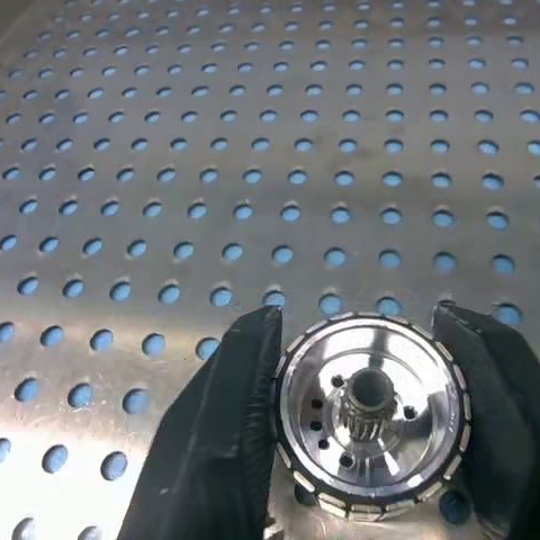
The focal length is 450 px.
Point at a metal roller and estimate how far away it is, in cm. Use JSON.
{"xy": [369, 420], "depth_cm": 8.0}
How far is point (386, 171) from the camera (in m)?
0.161
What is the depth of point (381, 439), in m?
0.083
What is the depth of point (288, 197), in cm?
15.7
